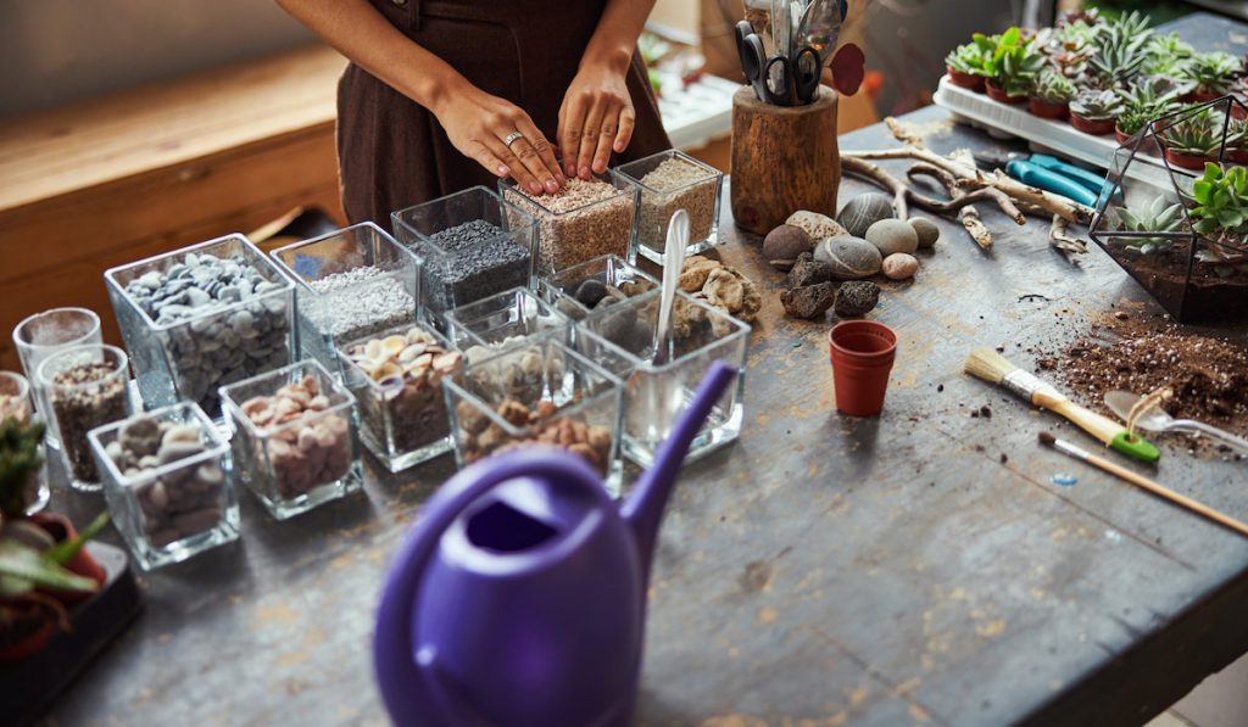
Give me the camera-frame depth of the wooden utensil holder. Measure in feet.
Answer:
5.8 ft
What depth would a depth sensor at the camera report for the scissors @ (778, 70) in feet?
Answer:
5.7 ft
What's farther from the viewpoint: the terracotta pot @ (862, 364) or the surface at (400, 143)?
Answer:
The surface at (400, 143)
